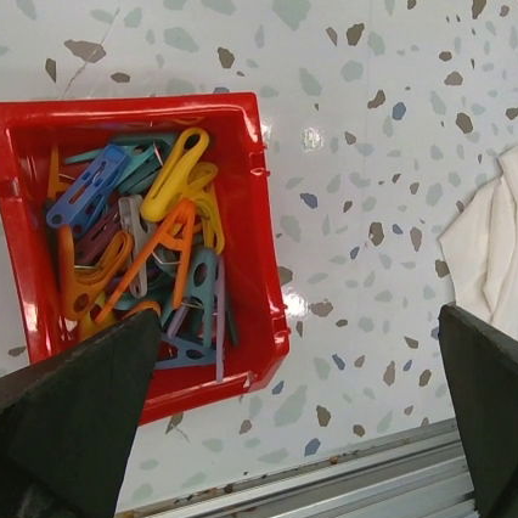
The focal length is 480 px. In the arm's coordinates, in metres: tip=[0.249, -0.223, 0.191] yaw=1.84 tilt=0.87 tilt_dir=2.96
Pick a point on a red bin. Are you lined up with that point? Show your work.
Red bin: pixel (255, 221)
Going straight down, the gripper lands at: (198, 263)
Error right in the picture ≈ 0.023 m
Error up in the picture ≈ 0.025 m
Picture right, in the arm's axes = (cos(yaw), sin(yaw)) = (cos(1.84), sin(1.84)) = (-0.266, 0.964)
Picture up, in the arm's axes = (-sin(yaw), cos(yaw)) = (-0.964, -0.266)
Move = error right * picture right + error up * picture up = 0.023 * (-0.266, 0.964) + 0.025 * (-0.964, -0.266) = (-0.030, 0.016) m
New position = tip + move = (0.249, -0.223) + (-0.030, 0.016) = (0.219, -0.207) m
Distance to move = sqrt((-0.030)^2 + 0.016^2) = 0.034 m
Lined up (within 0.02 m)? 0.034 >= 0.02, so no
